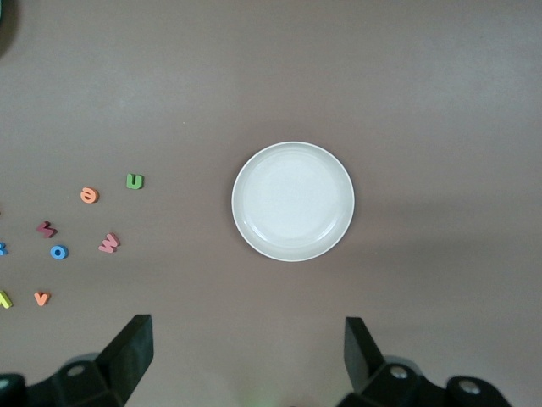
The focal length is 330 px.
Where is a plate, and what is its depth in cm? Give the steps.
Pixel: (292, 195)
Opposite edges: (250, 244), (335, 158)
Apparent size = sqrt((335 - 250)^2 + (244 - 158)^2) = 121 px
True size ≈ 19.8 cm
Distance = focal length * true size / apparent size = 330 * 19.8 / 121 = 54.0 cm
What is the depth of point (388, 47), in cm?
50.1
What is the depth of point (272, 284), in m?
0.586
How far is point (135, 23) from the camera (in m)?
0.496
